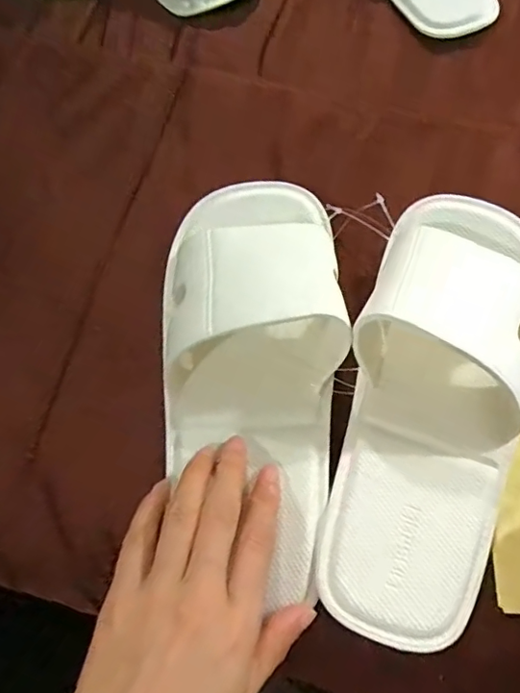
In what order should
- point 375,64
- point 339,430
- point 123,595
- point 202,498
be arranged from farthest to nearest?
point 375,64 > point 339,430 > point 202,498 > point 123,595

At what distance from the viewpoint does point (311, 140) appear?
428 millimetres

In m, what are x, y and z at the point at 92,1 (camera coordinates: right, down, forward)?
(-0.152, -0.317, 0.504)

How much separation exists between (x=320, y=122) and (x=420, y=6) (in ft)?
0.487

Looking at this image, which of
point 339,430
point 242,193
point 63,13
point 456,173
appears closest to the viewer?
point 339,430

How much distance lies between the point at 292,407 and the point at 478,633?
0.162 m

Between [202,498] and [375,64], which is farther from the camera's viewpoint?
[375,64]

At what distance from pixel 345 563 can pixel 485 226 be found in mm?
225

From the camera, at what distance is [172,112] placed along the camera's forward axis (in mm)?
447

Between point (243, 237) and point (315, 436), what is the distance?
0.432ft

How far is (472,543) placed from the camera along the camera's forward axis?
0.983 ft

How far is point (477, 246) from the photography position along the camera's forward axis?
1.112 feet

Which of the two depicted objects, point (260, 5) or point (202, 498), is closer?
point (202, 498)

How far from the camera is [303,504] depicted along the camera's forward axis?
1.028ft

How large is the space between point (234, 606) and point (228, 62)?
410 mm

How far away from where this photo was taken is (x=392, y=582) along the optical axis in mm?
294

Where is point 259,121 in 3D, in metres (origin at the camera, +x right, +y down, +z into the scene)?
(0.000, -0.182, 0.436)

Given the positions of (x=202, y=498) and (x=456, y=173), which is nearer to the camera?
(x=202, y=498)

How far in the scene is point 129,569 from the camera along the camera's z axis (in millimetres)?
274

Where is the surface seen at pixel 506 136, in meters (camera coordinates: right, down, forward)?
(0.197, -0.169, 0.413)

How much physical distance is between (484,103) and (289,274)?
0.240 m

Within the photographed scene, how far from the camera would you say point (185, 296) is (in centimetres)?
33.8

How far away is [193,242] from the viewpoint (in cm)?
35.2
